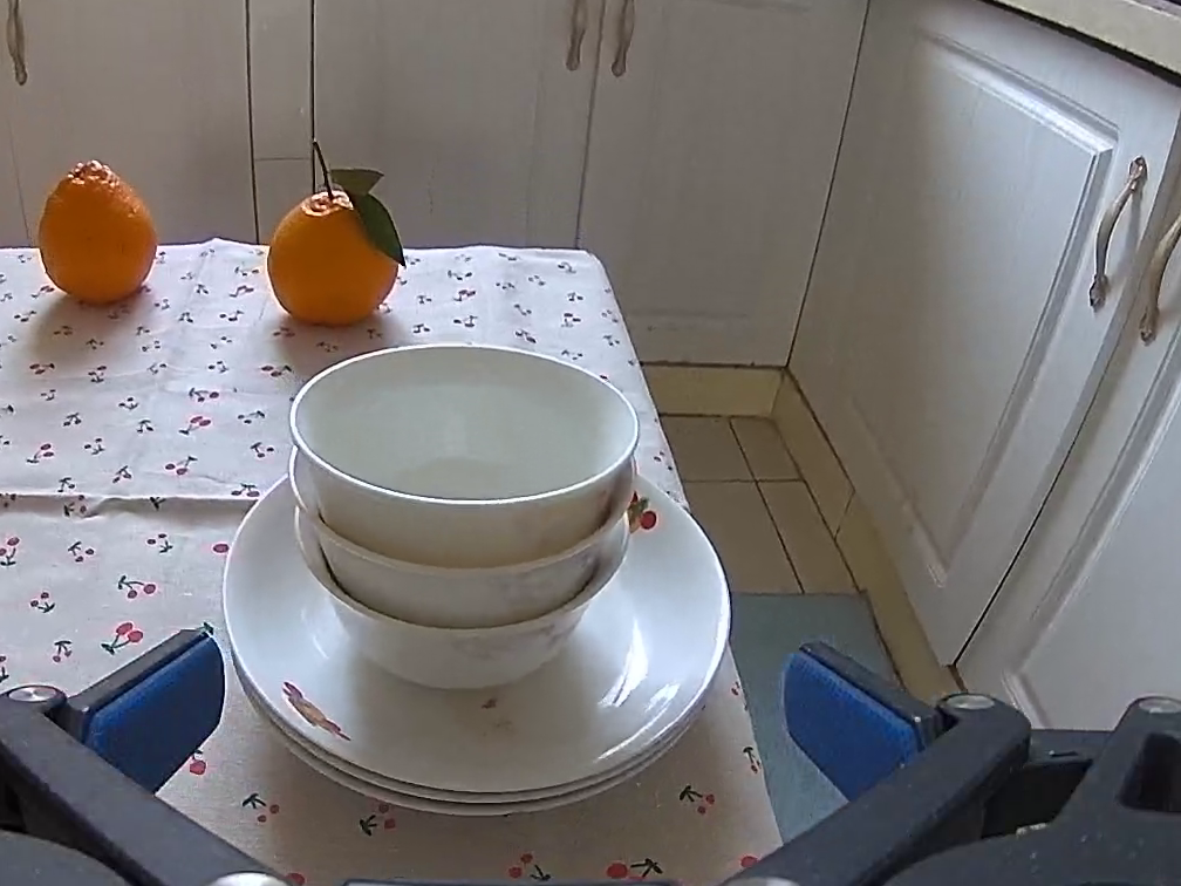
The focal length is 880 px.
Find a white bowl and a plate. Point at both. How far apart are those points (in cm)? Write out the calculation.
White bowl: pixel (455, 456), depth ~ 31.8 cm
Plate: pixel (643, 652), depth ~ 31.4 cm
Offset across the image ~ 10.0 cm
Depth offset = 31.8 - 31.4 = 0.4 cm
Distance = sqrt(offset across the image**2 + depth offset**2) = sqrt(10.0**2 + 0.4**2) = 10.0 cm
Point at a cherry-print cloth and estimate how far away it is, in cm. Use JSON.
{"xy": [57, 467], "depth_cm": 40.8}
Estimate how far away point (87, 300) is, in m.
0.534
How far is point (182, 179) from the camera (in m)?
1.149
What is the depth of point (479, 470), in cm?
31.8
